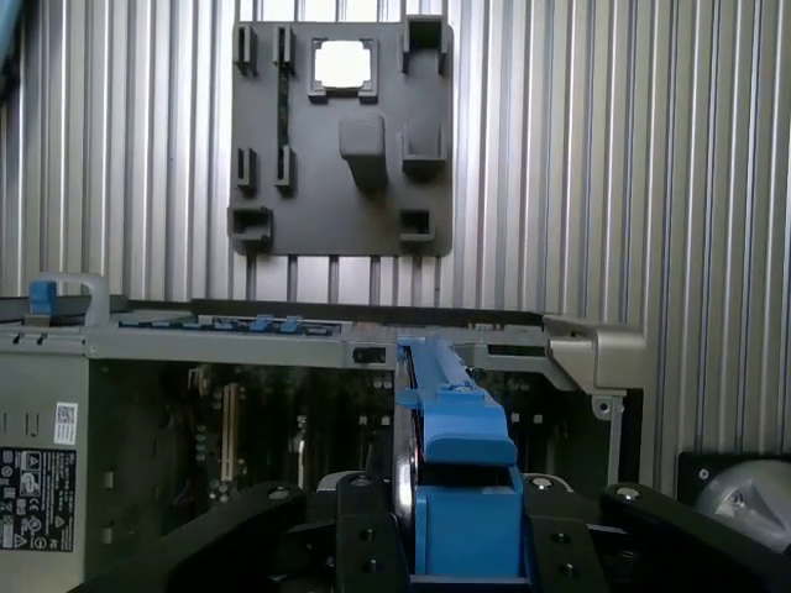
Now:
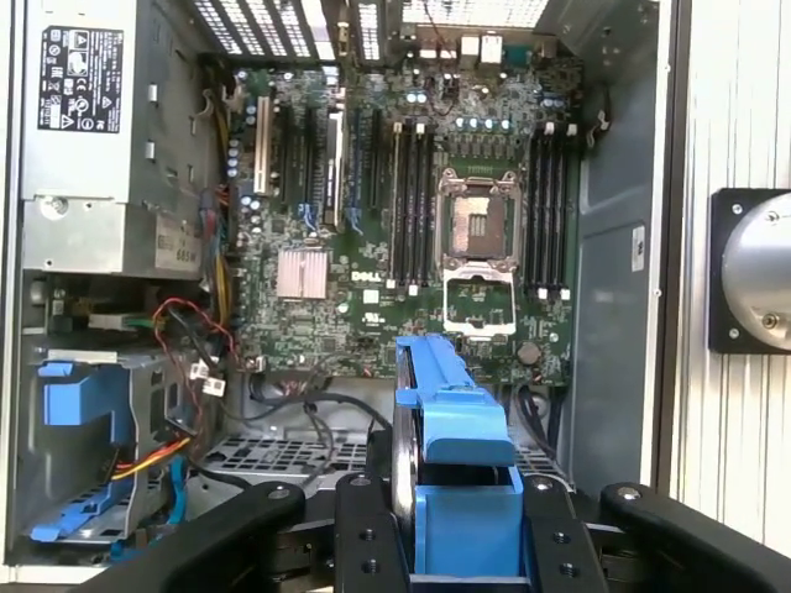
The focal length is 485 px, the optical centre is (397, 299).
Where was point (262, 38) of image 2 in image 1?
hidden
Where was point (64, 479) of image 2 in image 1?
out of view
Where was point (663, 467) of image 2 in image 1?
out of view
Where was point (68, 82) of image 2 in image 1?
[21, 502]
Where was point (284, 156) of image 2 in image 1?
[252, 441]
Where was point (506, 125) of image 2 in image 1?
hidden
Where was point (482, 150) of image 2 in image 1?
hidden
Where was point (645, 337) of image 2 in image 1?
out of view
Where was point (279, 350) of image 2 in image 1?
out of view
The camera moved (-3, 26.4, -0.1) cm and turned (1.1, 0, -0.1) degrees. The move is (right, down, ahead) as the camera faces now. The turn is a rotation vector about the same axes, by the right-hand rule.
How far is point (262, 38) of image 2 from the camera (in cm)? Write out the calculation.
Match in image 1: hidden, so can't triangulate
Estimated depth ≈ 40.1 cm
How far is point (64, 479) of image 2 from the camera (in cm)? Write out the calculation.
Match in image 1: out of view, so can't triangulate
Estimated depth ≈ 34.9 cm
